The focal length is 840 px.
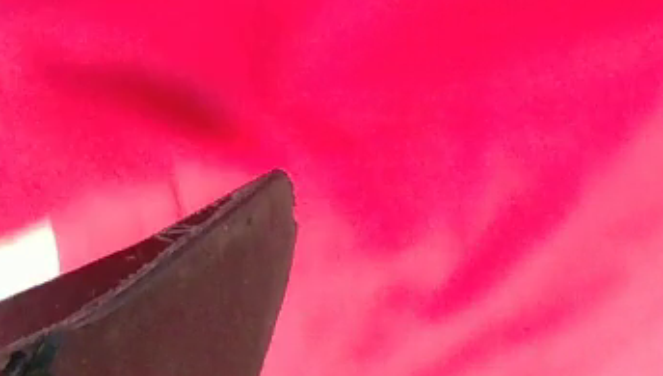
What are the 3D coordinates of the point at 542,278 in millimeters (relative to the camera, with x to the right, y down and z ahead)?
(52, 23, 205)

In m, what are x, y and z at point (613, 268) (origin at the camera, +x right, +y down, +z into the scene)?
(0.071, 0.021, 0.203)

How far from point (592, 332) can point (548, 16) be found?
0.306ft

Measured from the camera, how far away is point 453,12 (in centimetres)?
16.6

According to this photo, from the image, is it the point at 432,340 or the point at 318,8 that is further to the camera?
the point at 432,340

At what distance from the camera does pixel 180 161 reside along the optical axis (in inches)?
7.46

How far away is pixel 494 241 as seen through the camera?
19.9 centimetres

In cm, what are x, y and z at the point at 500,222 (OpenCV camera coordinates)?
(4.0, 0.8, 19.6)

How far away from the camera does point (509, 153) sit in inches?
7.25

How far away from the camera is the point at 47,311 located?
96 mm

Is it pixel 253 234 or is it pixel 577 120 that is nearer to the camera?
pixel 253 234

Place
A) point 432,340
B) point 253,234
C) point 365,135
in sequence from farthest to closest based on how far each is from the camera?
point 432,340 > point 365,135 > point 253,234

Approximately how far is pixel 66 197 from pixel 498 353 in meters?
0.110

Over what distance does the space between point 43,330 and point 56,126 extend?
0.335 feet

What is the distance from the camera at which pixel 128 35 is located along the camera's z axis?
0.173 m

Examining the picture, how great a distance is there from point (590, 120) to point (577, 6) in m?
0.028

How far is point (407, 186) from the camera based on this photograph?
7.51 inches

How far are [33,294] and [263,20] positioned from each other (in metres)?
0.082

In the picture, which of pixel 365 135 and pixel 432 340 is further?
pixel 432 340

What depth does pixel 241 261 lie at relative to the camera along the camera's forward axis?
0.130m

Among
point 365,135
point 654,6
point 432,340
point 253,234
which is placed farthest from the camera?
point 432,340

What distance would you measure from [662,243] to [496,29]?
0.243 ft

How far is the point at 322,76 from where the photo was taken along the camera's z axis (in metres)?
0.176
